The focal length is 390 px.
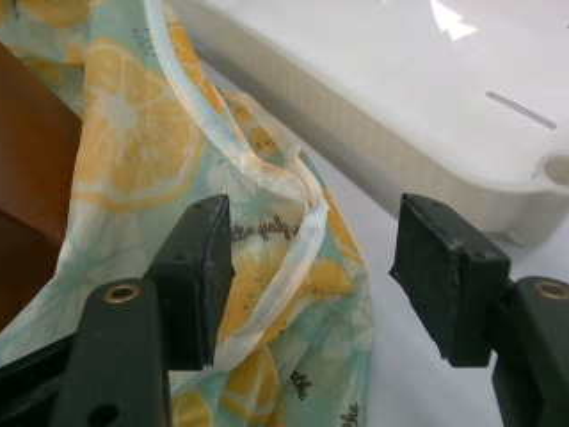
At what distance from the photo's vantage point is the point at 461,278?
2.90 inches

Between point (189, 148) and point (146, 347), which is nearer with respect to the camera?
point (146, 347)

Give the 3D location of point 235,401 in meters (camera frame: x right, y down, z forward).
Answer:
(-0.013, 0.048, 0.100)

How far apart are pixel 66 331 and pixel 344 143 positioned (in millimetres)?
142

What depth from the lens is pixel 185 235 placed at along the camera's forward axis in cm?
7.8

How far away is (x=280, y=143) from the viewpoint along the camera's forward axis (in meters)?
0.168

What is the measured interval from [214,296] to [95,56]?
7.8 centimetres

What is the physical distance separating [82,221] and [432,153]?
0.359ft

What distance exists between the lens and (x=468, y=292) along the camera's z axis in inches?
2.86

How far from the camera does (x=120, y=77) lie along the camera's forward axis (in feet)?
0.356

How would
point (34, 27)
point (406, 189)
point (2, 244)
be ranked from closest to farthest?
point (2, 244) → point (406, 189) → point (34, 27)

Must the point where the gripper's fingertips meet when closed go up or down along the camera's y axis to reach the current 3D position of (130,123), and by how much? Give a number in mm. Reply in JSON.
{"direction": "up", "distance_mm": 30}

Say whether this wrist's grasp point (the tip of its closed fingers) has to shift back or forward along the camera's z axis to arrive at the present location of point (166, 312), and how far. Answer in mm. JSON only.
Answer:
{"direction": "back", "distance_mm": 45}

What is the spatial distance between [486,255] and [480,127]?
5.00 inches

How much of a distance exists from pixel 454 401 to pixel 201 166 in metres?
0.111

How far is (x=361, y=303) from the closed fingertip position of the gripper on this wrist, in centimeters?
4.4

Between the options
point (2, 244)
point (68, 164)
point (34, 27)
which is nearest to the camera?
point (2, 244)

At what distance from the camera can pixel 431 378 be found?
0.130 meters

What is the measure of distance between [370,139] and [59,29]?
0.553 ft

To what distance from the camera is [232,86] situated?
0.238 meters

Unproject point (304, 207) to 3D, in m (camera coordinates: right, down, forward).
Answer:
(0.006, -0.002, 0.119)

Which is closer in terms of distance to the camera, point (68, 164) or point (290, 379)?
point (68, 164)

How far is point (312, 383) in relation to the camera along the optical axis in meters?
0.133

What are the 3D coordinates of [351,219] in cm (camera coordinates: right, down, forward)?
(3.0, 0.3, 17.0)

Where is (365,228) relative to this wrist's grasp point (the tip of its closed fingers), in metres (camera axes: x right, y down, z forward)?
(0.024, 0.000, 0.054)

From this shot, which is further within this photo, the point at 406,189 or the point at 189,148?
the point at 406,189

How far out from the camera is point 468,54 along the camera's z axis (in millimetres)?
204
